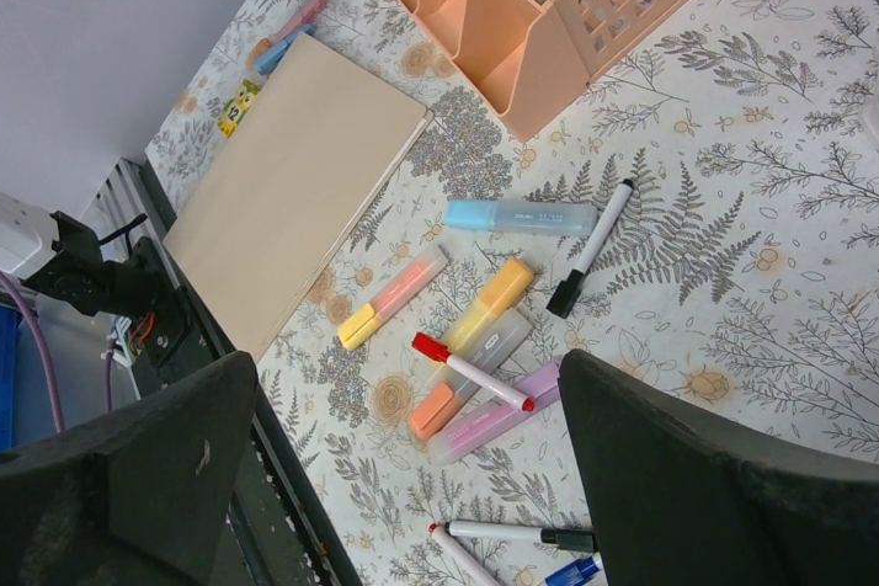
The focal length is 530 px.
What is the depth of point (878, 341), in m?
0.272
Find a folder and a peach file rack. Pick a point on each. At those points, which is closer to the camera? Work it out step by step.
Folder: at (305, 164), depth ~ 56.1 cm
Peach file rack: at (529, 49), depth ~ 35.4 cm
Compare the depths: 35.4 < 56.1
Closer to the camera: peach file rack
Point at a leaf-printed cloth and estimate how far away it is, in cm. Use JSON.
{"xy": [751, 305], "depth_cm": 30.8}
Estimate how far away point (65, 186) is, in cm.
83.0
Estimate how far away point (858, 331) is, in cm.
27.8
